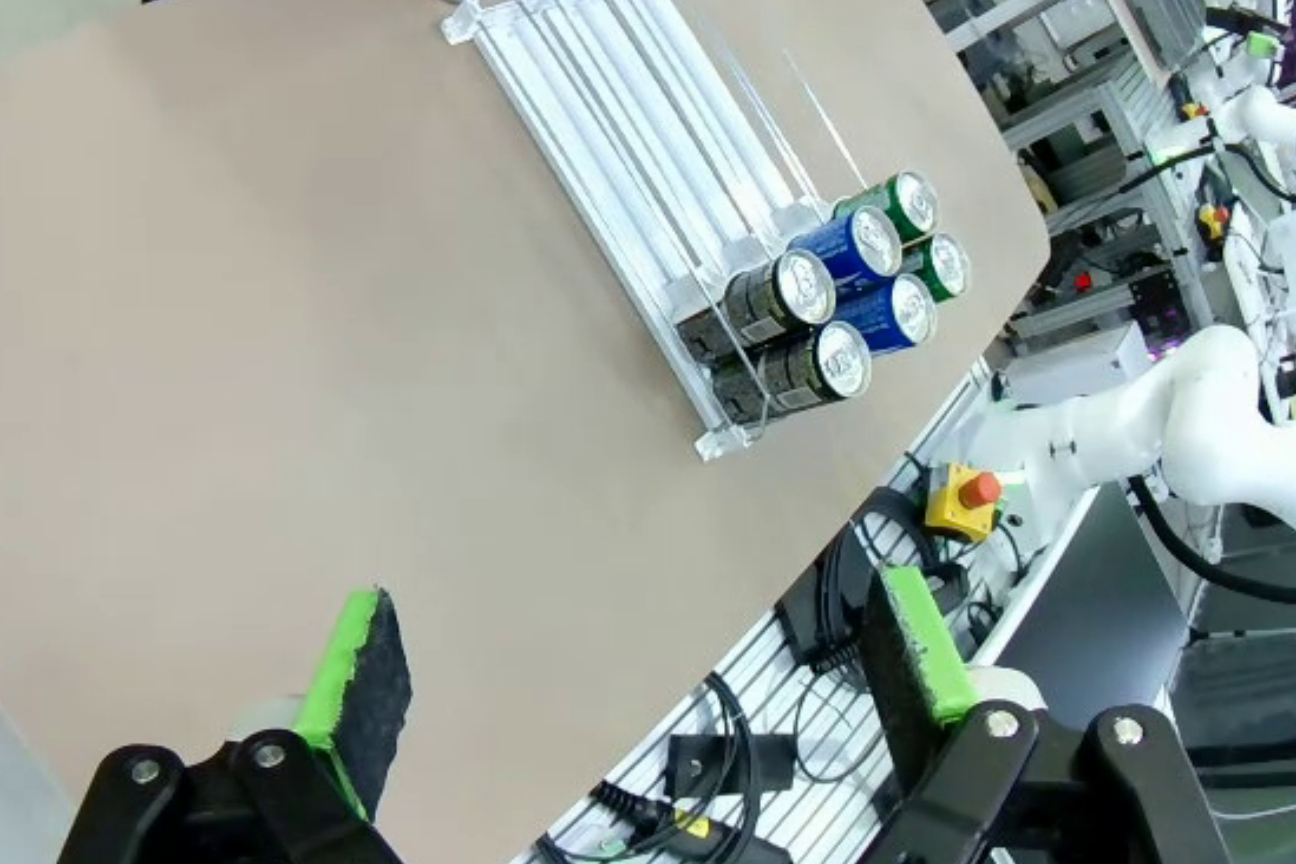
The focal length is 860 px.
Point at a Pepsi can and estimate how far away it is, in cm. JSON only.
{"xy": [858, 246], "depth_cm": 56.1}
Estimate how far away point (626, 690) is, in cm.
55.1
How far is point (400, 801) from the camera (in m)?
0.46
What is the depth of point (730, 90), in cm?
74.2
